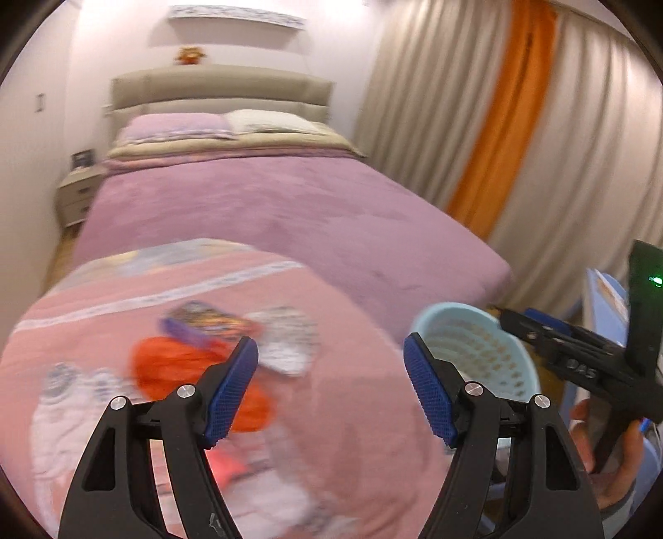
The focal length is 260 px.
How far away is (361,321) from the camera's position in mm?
313

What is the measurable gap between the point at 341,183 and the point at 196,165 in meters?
0.782

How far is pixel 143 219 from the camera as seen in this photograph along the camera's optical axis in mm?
673

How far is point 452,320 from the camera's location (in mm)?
425

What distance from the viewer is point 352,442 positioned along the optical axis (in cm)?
19.9

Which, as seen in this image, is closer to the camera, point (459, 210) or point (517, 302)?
point (517, 302)

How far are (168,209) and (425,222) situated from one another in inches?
43.08

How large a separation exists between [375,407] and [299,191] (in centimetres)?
98.8

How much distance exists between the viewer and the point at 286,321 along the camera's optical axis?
0.260 metres

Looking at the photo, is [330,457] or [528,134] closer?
[330,457]

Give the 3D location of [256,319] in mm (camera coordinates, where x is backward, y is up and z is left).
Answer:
(-265, -48, 82)

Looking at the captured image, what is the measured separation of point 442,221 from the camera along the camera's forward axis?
47.69 inches

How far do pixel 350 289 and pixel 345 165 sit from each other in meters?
1.207

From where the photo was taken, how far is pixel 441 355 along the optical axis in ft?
1.561

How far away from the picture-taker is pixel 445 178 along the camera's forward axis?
5.711 ft

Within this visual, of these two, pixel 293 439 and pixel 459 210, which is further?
pixel 459 210

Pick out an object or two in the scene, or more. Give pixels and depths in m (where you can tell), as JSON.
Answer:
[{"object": "orange plastic bag", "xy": [174, 366], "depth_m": 0.165}, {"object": "pink blanket", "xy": [331, 331], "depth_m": 0.289}, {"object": "colourful box", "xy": [206, 321], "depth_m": 0.220}, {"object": "light blue perforated bin", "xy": [476, 356], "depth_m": 0.436}, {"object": "silver patterned wrapper", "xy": [289, 344], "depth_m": 0.257}, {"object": "nightstand", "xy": [76, 194]}]

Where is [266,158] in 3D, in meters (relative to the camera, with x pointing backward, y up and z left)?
(-1.374, 0.694, 0.394)
